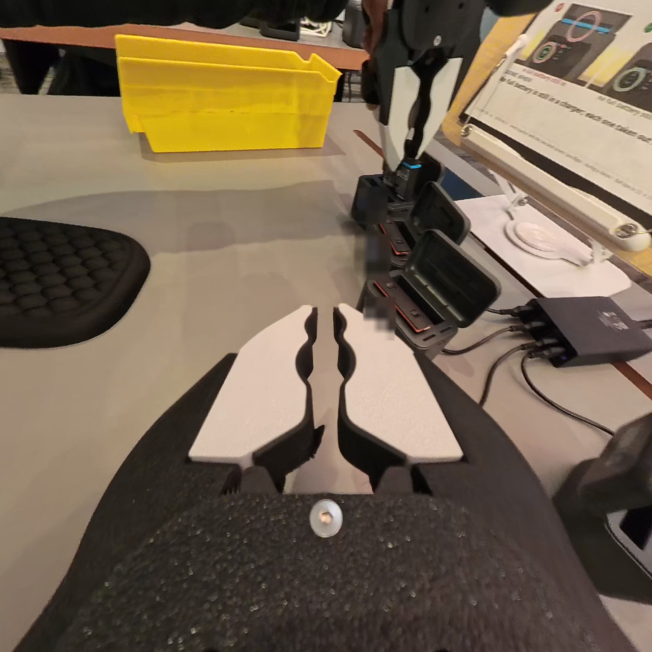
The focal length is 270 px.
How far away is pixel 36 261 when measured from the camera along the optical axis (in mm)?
227

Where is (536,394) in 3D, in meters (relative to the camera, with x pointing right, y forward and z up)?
(0.187, 0.244, -0.061)

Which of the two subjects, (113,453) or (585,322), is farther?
(585,322)

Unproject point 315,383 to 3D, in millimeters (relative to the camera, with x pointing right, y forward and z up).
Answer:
(-8, 220, -46)

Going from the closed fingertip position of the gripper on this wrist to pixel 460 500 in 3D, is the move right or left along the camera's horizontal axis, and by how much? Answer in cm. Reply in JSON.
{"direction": "right", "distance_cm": 2.7}

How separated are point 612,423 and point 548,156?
0.832 feet

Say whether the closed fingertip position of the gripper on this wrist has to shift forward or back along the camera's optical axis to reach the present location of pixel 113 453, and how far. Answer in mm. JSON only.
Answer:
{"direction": "forward", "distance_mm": 29}

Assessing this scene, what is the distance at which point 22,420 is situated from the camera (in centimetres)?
17.6

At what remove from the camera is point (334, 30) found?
0.681 metres

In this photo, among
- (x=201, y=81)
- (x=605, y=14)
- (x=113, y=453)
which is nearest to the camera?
(x=113, y=453)

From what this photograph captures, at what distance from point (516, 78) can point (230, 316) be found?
386mm

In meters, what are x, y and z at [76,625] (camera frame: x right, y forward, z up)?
(-0.035, 0.038, -0.042)

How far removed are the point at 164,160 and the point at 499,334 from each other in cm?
48.4

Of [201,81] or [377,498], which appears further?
[201,81]

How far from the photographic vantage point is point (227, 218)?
12.98 inches

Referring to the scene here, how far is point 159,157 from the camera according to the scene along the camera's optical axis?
1.274 feet

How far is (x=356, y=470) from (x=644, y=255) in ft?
0.951

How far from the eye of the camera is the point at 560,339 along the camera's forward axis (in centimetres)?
25.8

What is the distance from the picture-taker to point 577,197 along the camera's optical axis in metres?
0.239

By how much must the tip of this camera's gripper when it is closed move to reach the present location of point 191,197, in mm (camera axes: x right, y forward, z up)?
(-170, 200, 153)

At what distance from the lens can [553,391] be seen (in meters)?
0.247

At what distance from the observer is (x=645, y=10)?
0.734ft

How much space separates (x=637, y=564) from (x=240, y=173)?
50.7cm

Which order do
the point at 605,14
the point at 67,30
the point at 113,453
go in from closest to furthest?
the point at 113,453
the point at 605,14
the point at 67,30

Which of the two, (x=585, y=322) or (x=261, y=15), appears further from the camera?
(x=585, y=322)

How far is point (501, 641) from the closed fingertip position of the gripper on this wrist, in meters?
0.121

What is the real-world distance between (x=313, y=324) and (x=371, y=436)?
0.193 ft
